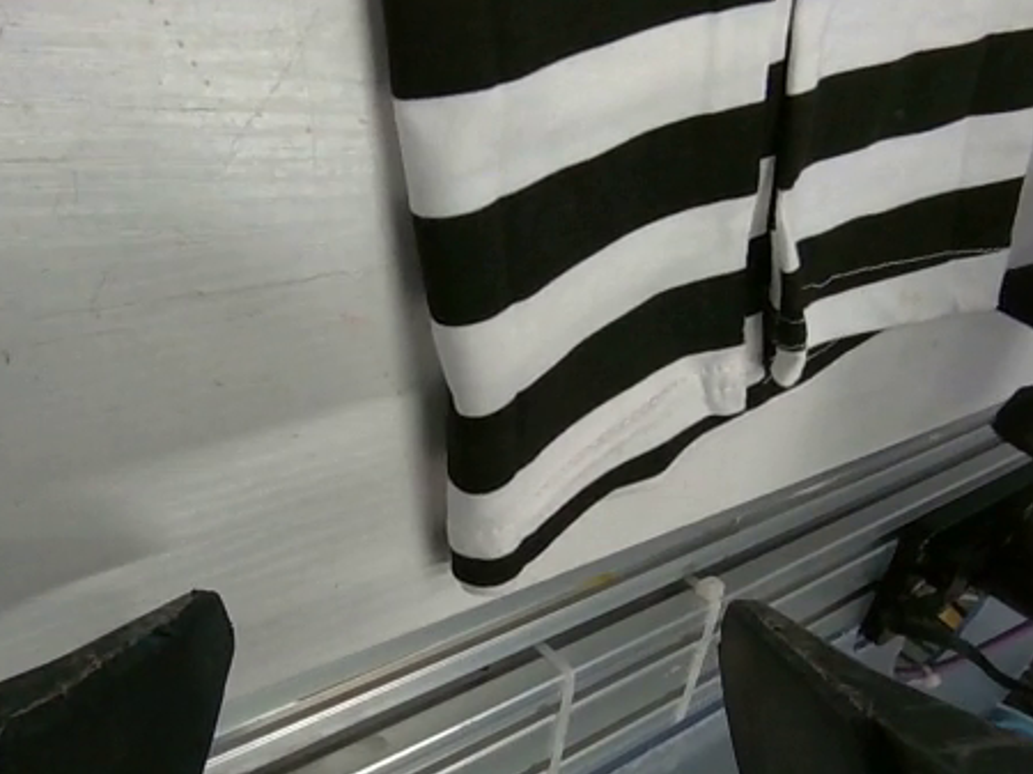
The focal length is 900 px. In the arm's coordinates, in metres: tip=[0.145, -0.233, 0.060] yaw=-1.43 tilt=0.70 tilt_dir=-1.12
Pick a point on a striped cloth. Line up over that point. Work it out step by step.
Striped cloth: at (694, 173)
Going straight down, the gripper lands at: (327, 483)
Offset right in the picture ≈ 0.089 m
Offset up in the picture ≈ 0.044 m
Picture right, in the arm's axes = (cos(yaw), sin(yaw)) = (cos(-1.43), sin(-1.43)) = (0.140, -0.990)
Picture up, in the arm's axes = (-sin(yaw), cos(yaw)) = (0.990, 0.140)
Move = offset right × picture right + offset up × picture up = 0.089 × (0.140, -0.990) + 0.044 × (0.990, 0.140) = (0.056, -0.082) m
Target = tip + move = (0.145, -0.233) + (0.056, -0.082) = (0.201, -0.315) m
Distance to move = √(0.056² + (-0.082)²) = 0.099 m
Lined up already (within 0.02 m)? 0.099 ≥ 0.02, so no
